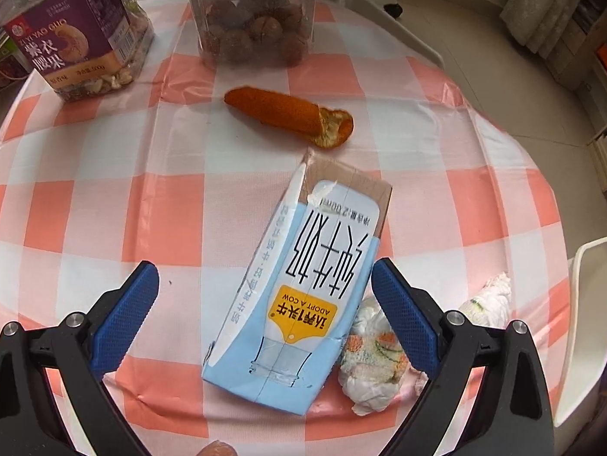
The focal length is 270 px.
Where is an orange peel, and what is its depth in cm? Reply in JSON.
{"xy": [292, 115], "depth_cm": 15.7}
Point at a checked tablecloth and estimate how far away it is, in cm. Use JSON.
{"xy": [68, 215], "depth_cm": 15.6}
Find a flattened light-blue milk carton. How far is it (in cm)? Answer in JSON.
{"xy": [301, 293], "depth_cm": 10.4}
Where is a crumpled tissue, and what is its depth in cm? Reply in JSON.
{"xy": [370, 358], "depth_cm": 9.4}
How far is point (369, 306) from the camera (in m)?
0.111
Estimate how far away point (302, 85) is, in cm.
18.7
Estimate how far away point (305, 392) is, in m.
0.089
